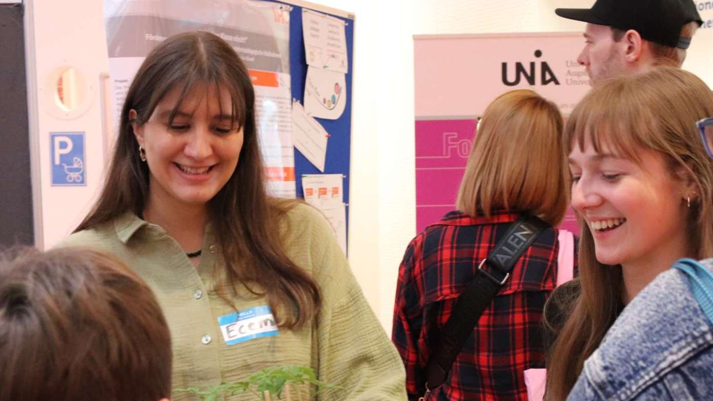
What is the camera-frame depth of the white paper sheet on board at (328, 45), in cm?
338.7
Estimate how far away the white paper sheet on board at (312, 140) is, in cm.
336.9
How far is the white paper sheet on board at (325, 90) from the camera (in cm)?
341.0
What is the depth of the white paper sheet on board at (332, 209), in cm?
348.6
